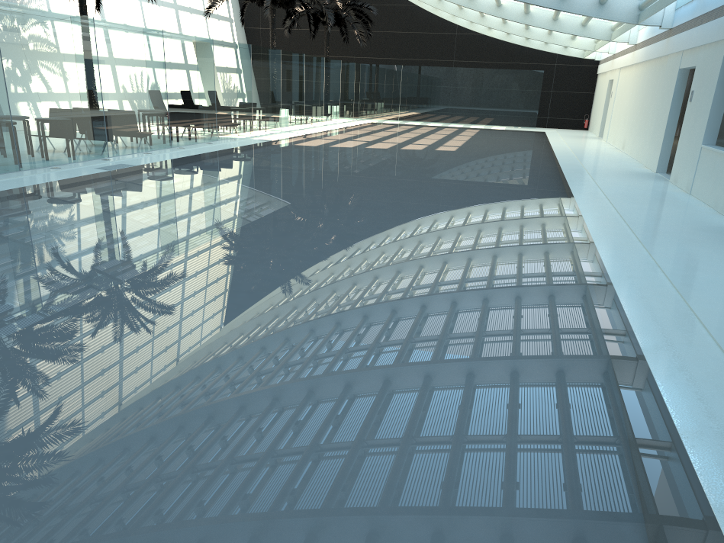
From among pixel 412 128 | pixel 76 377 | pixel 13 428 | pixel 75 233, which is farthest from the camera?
pixel 412 128

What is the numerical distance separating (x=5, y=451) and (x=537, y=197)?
1066cm

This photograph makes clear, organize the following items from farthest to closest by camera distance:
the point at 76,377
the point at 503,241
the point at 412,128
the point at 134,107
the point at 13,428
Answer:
the point at 412,128, the point at 134,107, the point at 503,241, the point at 76,377, the point at 13,428

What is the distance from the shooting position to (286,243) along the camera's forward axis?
779 centimetres

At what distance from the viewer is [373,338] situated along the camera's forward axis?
485cm

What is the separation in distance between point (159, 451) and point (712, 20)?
567 inches

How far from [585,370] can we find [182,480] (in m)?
2.80

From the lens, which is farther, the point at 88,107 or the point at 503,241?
the point at 88,107

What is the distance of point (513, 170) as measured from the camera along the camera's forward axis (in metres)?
16.5

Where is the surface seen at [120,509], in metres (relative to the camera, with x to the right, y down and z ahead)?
(-1.02, 1.00, 2.67)

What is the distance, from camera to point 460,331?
510 centimetres

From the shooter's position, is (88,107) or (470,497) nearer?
(470,497)

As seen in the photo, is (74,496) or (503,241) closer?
(74,496)

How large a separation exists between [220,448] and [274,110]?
74.6 feet

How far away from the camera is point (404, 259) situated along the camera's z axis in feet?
23.9

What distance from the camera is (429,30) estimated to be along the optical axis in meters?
37.2

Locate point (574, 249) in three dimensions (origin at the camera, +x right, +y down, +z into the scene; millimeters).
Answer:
(2550, -252, 8203)

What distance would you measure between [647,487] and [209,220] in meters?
7.01

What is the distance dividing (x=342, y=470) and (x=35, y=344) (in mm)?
2569

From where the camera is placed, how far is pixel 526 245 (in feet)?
27.2

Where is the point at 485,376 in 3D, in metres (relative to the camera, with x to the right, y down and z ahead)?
(0.80, 0.67, 4.26)

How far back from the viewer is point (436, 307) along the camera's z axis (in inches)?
223

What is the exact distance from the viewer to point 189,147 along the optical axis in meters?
18.1
